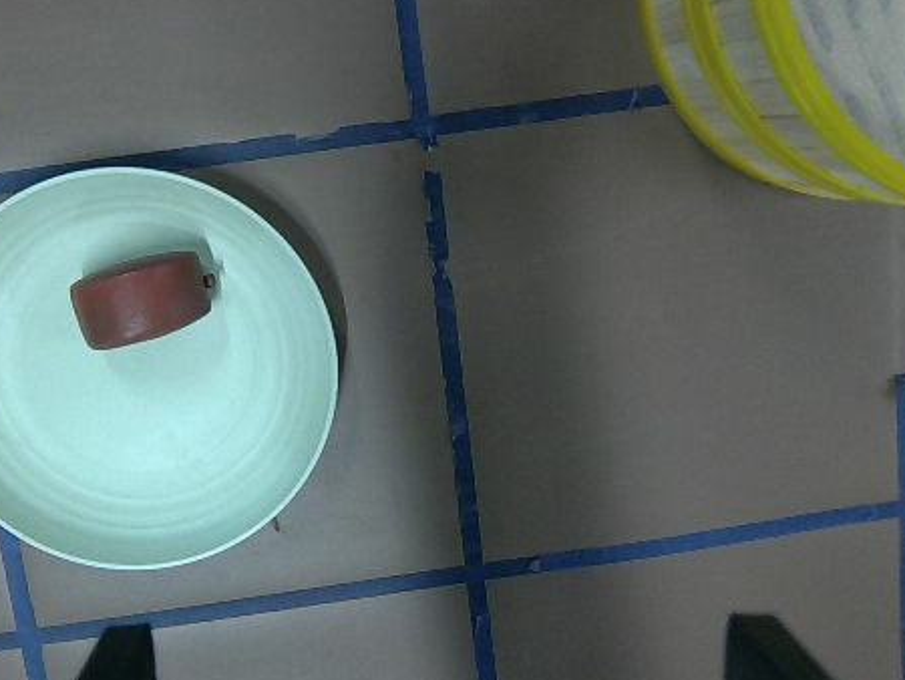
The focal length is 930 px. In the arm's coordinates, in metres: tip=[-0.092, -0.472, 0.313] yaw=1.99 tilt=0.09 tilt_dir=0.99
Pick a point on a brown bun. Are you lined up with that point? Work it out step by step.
Brown bun: at (139, 302)
Going straight down, the gripper lands at: (356, 312)
Gap right in the image ~ -0.101 m
Gap up in the image ~ 0.014 m
Image right, in the arm's axes = (cos(yaw), sin(yaw)) = (cos(1.99), sin(1.99)) = (-0.407, 0.913)
Image up, in the arm's axes = (-sin(yaw), cos(yaw)) = (-0.913, -0.407)
Move = gap right * image right + gap up * image up = -0.101 * (-0.407, 0.913) + 0.014 * (-0.913, -0.407) = (0.028, -0.098) m
Target = tip + move = (-0.092, -0.472) + (0.028, -0.098) = (-0.064, -0.570) m
Length of the move = sqrt(0.028**2 + (-0.098)**2) = 0.102 m
Lined up (within 0.02 m)? 0.102 >= 0.02, so no
